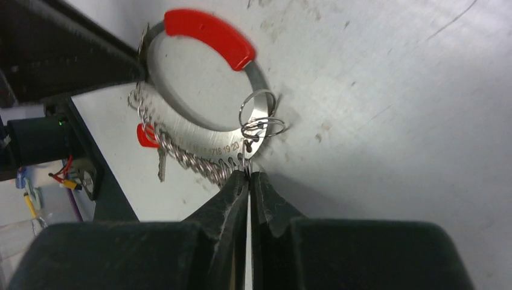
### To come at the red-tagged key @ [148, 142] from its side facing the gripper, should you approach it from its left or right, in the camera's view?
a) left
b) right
b)

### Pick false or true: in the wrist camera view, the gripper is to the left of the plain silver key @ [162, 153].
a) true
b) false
b)

